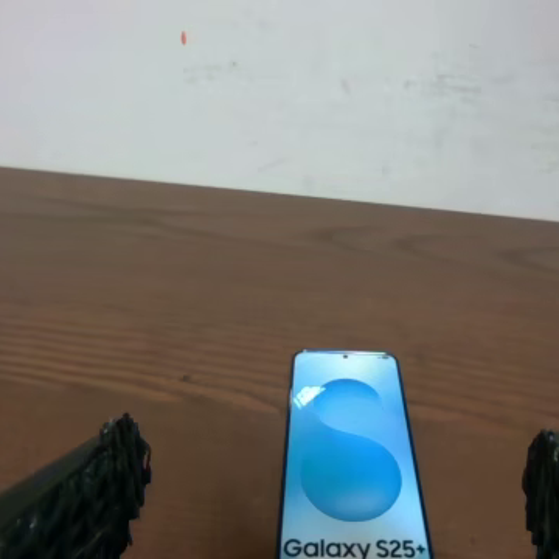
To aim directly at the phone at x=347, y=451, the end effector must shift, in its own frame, down.
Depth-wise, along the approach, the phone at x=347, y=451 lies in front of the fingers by 146 millimeters.
